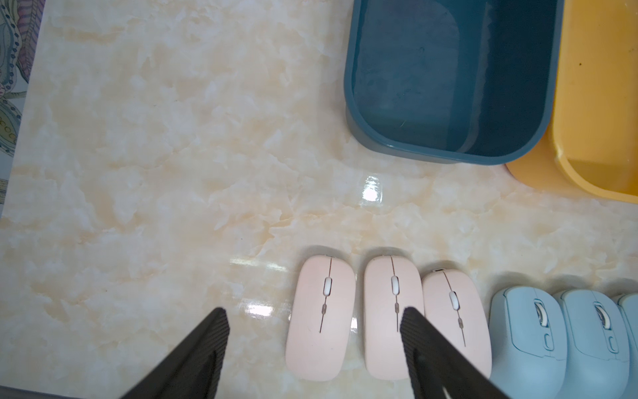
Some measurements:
- What's the horizontal offset of the smooth pale pink mouse seen at (455, 313) from the tool tip in this view? Give it in millimetres.
- 131mm to the right.
- How far away is the pale pink oval plastic mouse seen at (322, 315) from the hand's fingertips? Give it in millimetres.
- 122mm.
- How far past the fingertips, in the pointing direction, is the smooth pale pink mouse seen at (455, 313)? Give it in millimetres.
- 79mm.
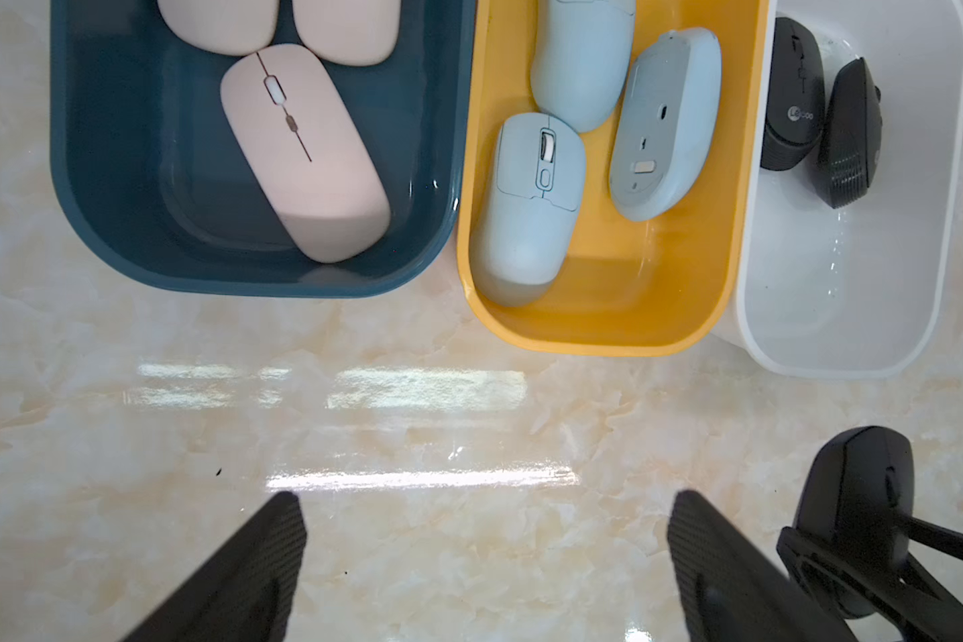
- What's the horizontal offset of the blue bin seen at (162, 199) from the tool tip in this view? Give it in millimetres.
- 172mm to the left.
- How far away is the white bin seen at (833, 311) from the hand's fingertips? Give it in millimetres.
- 370mm.
- How far past the fingertips, in the pointing direction, is the yellow bin seen at (640, 292)? Give it in millimetres.
- 206mm.
